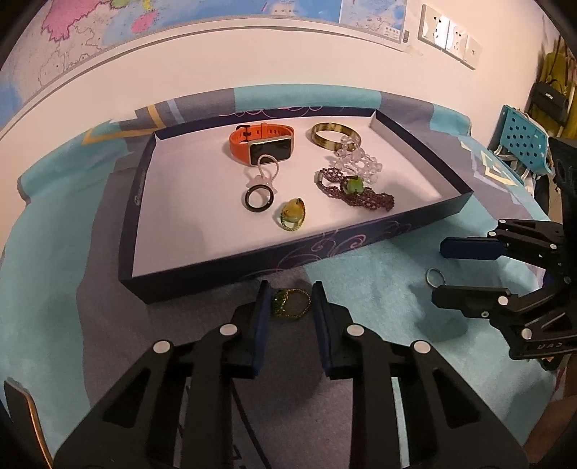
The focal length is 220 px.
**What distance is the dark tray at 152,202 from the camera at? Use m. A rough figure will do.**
The camera is separated from the dark tray at 152,202 by 0.16 m.

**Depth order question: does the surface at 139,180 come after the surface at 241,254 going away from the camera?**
Yes

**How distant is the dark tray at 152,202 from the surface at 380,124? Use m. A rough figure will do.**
Straight-line distance, the surface at 380,124 to the dark tray at 152,202: 0.30 m.

